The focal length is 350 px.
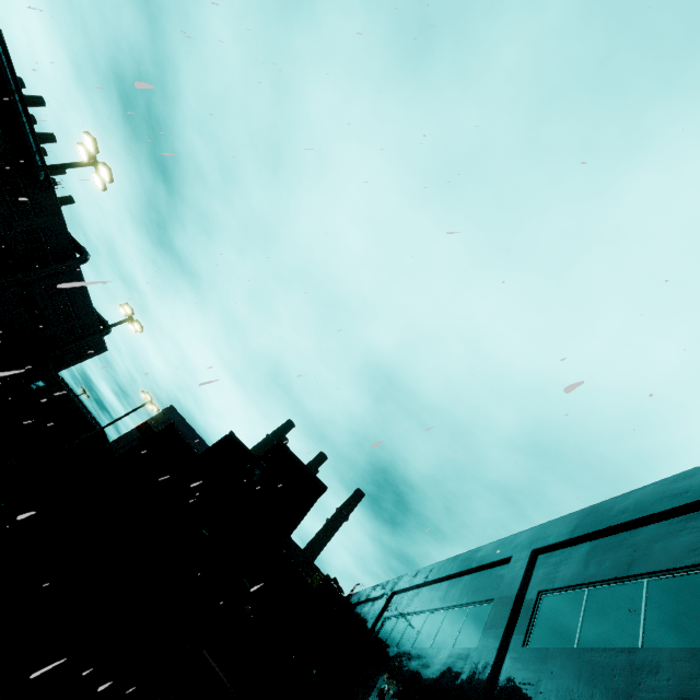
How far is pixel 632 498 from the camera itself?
856 centimetres

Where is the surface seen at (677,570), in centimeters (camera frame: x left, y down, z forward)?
(-617, 415, 659)

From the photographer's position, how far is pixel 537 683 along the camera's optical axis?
7270mm

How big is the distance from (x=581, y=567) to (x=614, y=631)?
1888 millimetres

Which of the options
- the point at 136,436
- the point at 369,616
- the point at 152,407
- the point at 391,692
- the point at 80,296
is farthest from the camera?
the point at 80,296

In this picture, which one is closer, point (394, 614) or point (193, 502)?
point (193, 502)

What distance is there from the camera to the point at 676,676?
5.32 metres

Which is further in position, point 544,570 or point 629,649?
point 544,570

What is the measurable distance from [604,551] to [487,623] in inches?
151

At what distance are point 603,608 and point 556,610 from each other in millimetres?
1391

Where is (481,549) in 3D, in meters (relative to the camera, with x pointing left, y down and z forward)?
(-5.02, 7.61, 13.34)

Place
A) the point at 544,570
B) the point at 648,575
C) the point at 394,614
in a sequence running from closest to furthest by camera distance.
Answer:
the point at 648,575
the point at 544,570
the point at 394,614

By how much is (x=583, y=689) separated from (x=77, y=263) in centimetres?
5442

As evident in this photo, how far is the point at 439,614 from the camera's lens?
1323 cm

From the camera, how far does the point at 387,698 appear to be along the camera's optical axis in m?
11.7

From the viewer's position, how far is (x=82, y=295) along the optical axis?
4778 centimetres

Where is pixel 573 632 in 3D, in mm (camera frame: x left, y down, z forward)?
(-4860, 6144, 7605)

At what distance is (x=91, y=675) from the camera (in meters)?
7.24

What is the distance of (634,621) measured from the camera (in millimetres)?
6637

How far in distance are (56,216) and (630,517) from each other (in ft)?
175

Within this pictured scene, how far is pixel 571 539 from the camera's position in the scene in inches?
371

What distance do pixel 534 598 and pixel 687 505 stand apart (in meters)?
4.45

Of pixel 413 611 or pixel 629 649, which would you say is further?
pixel 413 611
